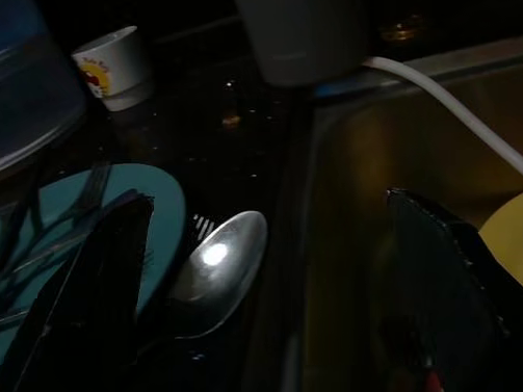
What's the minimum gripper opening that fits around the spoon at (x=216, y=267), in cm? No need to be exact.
3 centimeters
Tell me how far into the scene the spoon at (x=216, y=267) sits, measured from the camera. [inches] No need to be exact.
7 inches
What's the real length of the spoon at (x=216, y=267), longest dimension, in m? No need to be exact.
0.06 meters
